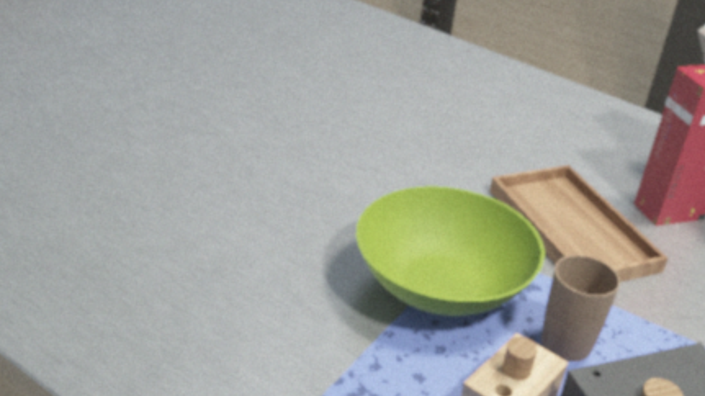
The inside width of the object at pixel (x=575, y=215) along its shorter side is 92 mm.
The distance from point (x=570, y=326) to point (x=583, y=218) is 227 mm.
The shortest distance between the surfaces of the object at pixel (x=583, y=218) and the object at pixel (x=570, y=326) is 54 mm.
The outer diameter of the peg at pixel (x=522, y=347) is 23 mm.
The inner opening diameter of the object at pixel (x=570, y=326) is 52 mm.
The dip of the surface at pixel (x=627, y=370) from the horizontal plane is 0°.
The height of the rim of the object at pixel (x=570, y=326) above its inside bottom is 75 mm.
